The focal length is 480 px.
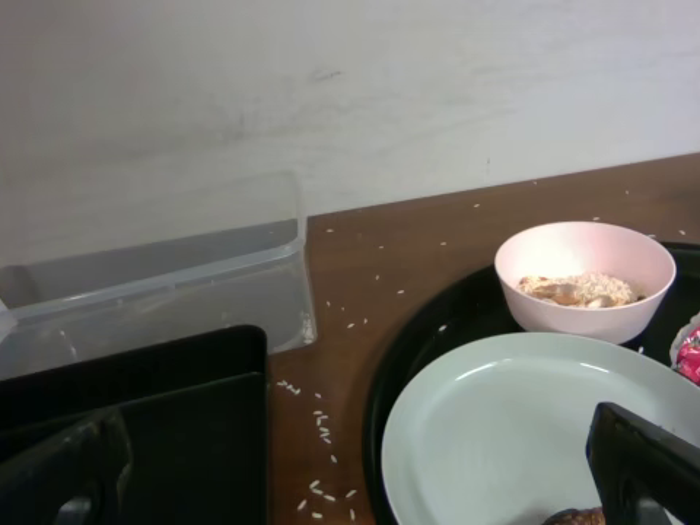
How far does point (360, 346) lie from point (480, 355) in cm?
10.4

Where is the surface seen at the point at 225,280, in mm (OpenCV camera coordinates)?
(-90, 13, 344)

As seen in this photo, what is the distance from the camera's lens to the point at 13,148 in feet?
1.954

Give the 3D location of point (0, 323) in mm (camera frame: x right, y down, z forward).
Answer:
(-246, 43, 336)

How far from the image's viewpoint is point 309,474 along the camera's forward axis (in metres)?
0.288

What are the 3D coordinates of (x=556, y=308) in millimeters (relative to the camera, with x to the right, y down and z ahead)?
(134, 30, 304)

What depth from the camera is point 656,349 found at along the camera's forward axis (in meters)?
0.313

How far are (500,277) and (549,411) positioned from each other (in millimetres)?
98

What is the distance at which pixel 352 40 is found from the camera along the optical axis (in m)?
0.532

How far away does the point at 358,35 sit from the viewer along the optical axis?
530 millimetres

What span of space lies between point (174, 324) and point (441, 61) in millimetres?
408

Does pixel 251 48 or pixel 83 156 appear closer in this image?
pixel 251 48

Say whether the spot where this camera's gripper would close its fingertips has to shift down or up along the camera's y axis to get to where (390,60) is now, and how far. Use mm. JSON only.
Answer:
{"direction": "up", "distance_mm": 266}

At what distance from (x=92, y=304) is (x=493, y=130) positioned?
0.473 m

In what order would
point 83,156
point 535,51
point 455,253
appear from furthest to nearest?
point 83,156
point 535,51
point 455,253

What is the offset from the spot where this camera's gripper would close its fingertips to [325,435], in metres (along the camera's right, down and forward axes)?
(-0.017, 0.080, 0.217)

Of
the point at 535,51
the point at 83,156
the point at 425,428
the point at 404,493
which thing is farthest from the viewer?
the point at 83,156

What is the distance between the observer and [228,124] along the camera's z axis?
22.82 inches

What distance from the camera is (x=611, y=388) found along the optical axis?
292mm

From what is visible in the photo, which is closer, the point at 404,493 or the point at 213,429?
the point at 404,493

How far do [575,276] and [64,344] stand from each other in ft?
1.306

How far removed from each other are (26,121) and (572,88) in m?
0.658

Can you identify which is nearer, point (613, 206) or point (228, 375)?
point (228, 375)

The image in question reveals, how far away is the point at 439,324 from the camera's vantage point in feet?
1.233

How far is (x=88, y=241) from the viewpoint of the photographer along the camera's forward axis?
66.0 centimetres

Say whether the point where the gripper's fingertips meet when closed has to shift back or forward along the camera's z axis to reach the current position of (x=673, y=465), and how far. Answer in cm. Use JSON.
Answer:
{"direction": "back", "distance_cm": 2.6}

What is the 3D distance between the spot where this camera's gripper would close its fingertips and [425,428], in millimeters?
207
